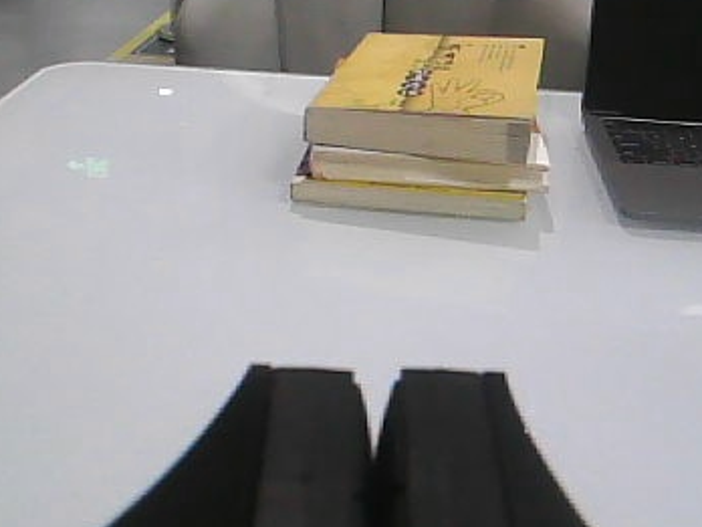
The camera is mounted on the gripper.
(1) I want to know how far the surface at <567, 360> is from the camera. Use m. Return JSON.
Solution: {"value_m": 0.48}
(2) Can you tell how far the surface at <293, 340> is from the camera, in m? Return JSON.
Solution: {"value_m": 0.49}
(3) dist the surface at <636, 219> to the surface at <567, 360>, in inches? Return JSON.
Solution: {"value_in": 7}
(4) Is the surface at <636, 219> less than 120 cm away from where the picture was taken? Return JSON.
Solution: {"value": true}
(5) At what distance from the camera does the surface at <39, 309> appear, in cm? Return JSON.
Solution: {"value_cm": 51}
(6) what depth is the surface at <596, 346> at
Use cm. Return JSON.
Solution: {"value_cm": 50}
